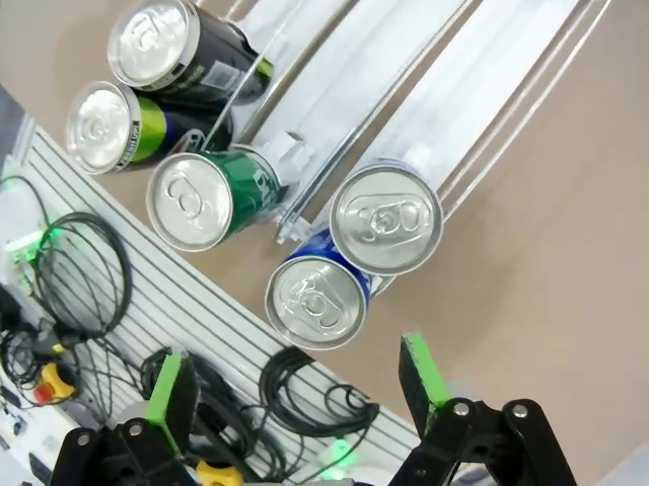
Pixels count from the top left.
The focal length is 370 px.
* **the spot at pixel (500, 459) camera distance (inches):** 3.3
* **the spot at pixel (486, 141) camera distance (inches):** 10.7
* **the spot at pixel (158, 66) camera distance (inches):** 6.0
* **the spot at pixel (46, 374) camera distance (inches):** 23.0
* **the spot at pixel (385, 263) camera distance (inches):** 6.5
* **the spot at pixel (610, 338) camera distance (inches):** 11.5
